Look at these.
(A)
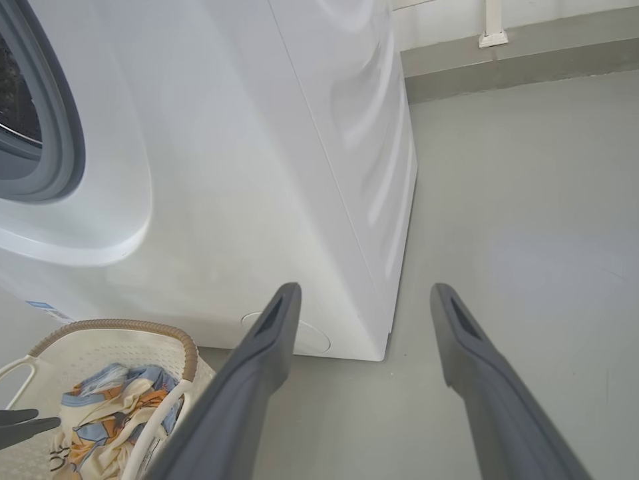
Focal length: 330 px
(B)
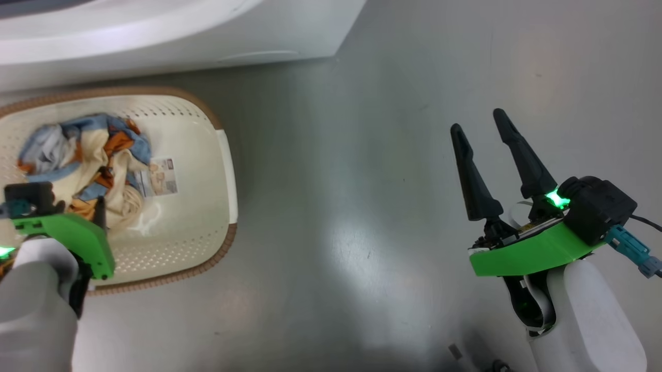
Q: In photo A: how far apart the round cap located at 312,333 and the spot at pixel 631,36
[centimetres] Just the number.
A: 83.2
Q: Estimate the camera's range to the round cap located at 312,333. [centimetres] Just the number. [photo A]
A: 34.7
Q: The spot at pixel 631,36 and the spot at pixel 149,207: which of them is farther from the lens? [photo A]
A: spot at pixel 631,36
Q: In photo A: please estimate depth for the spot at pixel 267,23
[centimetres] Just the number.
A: 16.8
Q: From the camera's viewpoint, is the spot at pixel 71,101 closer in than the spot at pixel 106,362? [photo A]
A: yes
